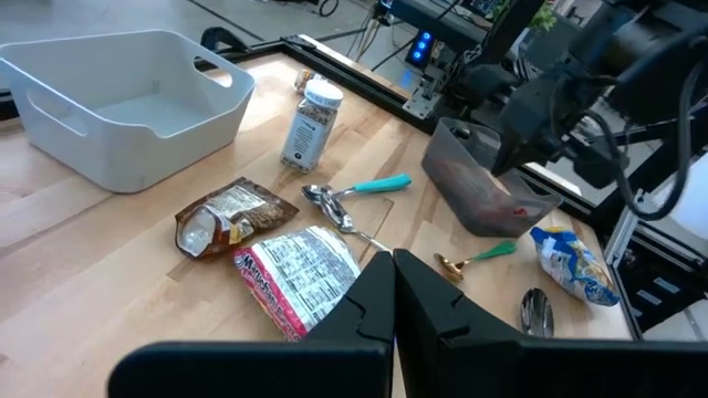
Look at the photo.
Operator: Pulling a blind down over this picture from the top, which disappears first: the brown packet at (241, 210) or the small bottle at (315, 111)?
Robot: The small bottle
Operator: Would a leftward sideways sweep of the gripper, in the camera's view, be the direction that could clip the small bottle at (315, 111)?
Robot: Yes
